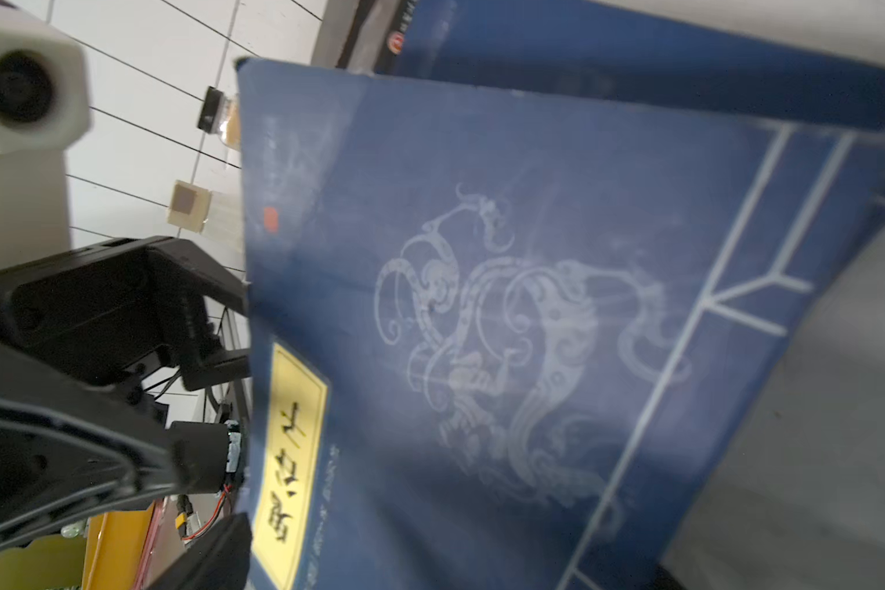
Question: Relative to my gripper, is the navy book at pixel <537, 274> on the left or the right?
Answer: right

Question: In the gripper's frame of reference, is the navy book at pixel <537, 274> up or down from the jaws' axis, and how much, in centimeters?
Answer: 6.1 up

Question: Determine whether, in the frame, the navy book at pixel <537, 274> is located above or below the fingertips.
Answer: above

